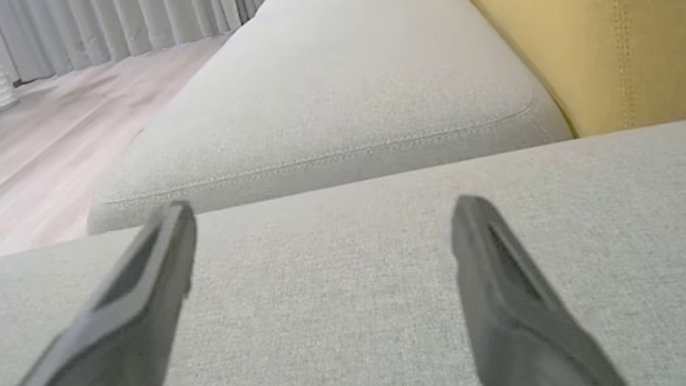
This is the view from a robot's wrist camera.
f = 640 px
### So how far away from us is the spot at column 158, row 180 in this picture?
28.2 in.

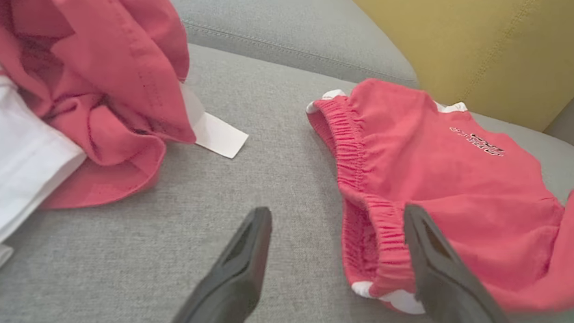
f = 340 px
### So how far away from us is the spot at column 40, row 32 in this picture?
7.3 in.

